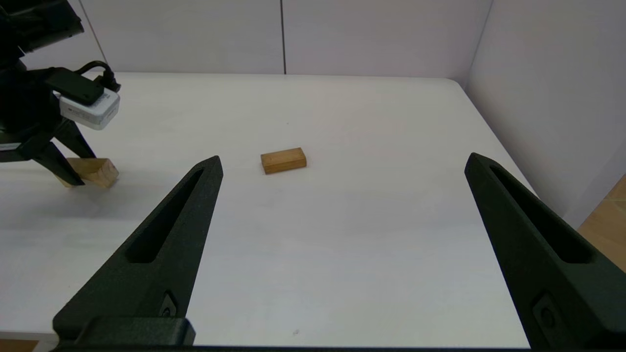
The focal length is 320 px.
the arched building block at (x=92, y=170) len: 0.052 meters
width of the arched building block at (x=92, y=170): 0.032 meters
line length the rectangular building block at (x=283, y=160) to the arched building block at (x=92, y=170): 0.257 meters
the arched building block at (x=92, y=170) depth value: 0.407 meters
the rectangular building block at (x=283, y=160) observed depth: 0.446 meters
